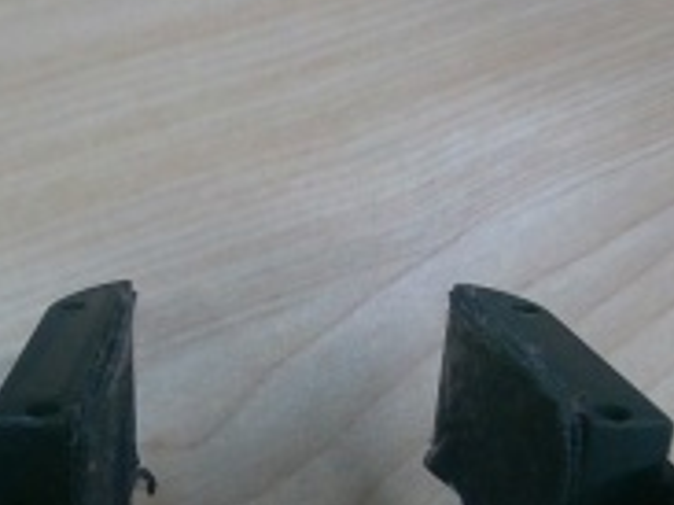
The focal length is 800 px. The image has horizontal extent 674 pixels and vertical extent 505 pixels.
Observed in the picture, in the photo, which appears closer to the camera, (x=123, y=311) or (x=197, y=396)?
(x=123, y=311)

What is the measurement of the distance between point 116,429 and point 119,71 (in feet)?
0.291

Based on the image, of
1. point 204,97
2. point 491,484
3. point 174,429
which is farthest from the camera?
point 204,97

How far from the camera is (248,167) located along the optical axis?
5.65 inches

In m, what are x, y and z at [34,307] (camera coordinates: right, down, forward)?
(-0.048, 0.009, 0.122)

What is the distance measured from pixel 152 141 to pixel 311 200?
0.031 metres

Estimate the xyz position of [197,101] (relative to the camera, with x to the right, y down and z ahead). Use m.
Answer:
(-0.026, -0.028, 0.150)

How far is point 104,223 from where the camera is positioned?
0.435 feet

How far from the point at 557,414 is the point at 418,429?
0.153 feet

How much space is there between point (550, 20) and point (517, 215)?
0.051 m

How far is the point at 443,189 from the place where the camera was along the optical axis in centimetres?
14.7

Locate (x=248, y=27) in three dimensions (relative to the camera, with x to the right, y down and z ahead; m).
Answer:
(-0.018, -0.045, 0.162)

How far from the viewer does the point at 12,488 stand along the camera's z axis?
69 mm

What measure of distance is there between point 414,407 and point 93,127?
7.5 centimetres

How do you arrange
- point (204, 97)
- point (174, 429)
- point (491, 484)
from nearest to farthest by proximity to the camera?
point (491, 484) → point (174, 429) → point (204, 97)

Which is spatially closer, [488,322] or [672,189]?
[488,322]

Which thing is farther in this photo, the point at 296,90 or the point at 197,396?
the point at 296,90

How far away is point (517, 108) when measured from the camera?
0.525 ft

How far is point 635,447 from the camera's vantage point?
0.246 ft

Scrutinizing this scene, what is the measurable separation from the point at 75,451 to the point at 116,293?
0.031m

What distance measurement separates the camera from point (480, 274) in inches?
5.44

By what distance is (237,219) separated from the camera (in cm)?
13.7

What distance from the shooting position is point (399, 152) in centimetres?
15.0
